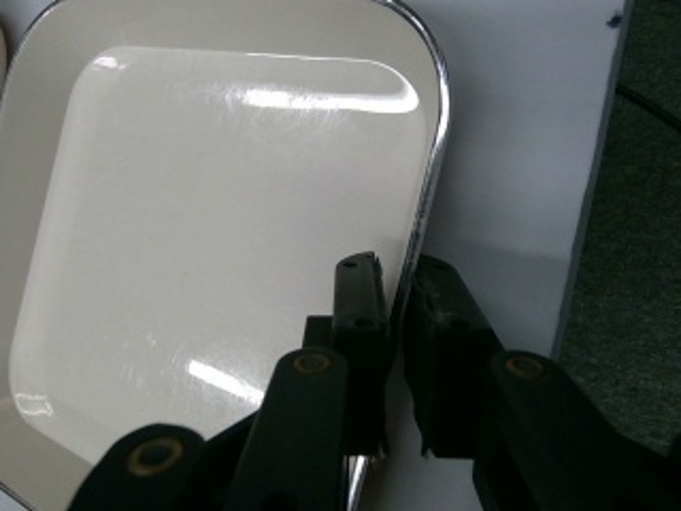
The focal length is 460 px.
Q: Estimate how far the dish at (181, 245) lies from pixel (384, 360) in the physical scene. In mm, please.
A: 89mm
Q: Camera-to-pixel (26, 81) range? In mm, please.
A: 155mm
Q: Estimate depth: the dish at (181, 245). In mm, please.
A: 141mm
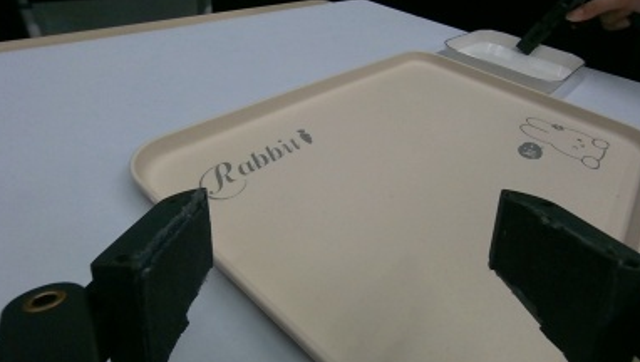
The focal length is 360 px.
Q: Estimate how far the dish at (515, 56) lies from the tray at (401, 212) in the physical scene. In mm, please.
A: 412mm
Q: Camera-to-tray at (401, 212) range? In mm, please.
A: 231mm
Q: Estimate depth: the dish at (515, 56). In mm, please.
A: 515mm
